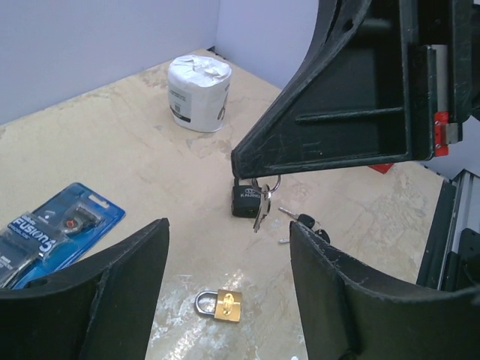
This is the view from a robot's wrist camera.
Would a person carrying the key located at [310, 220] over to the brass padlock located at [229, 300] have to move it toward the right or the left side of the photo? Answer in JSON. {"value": "left"}
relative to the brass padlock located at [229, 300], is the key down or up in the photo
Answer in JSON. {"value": "up"}
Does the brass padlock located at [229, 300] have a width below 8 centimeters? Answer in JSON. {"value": true}
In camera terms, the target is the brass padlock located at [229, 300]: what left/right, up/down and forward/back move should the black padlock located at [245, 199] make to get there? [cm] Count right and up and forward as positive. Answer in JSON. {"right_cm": -2.1, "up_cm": -12.2, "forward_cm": -9.4}
